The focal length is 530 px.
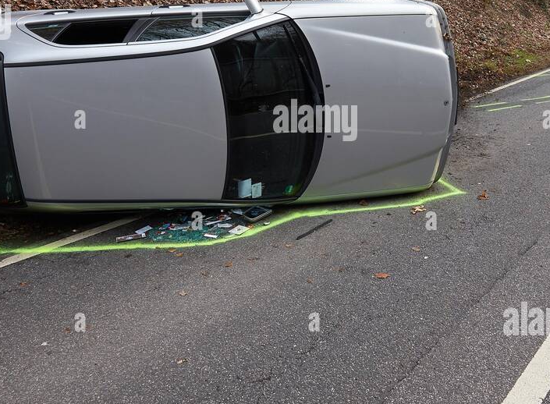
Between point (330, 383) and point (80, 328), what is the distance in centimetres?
154

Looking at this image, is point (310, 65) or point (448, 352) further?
point (310, 65)

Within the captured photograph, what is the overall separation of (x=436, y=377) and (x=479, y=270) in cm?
117

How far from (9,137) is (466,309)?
3.35 metres

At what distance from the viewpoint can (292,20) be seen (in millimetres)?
4105

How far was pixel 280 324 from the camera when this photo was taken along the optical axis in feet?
10.6

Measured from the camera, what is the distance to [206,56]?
3.84 m

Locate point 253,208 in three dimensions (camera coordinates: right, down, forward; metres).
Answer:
(-0.17, 0.05, 4.62)

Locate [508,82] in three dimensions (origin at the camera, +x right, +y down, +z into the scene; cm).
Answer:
(448, -229, 960)

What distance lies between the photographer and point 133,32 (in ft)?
13.1

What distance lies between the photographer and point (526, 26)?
15.3 meters

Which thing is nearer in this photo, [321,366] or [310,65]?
[321,366]

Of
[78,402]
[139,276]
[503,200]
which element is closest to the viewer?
[78,402]

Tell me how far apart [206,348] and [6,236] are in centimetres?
222

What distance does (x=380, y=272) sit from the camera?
3.69 m

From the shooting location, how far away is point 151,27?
4050 mm

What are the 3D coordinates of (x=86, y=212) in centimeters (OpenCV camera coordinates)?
(-153, 7, 448)

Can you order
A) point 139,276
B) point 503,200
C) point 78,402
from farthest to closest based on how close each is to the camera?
point 503,200 > point 139,276 > point 78,402

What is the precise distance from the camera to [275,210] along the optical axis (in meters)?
4.64

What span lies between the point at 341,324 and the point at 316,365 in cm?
38

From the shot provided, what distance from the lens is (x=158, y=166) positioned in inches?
158

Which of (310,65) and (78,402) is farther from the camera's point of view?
(310,65)

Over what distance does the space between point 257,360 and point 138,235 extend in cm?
177
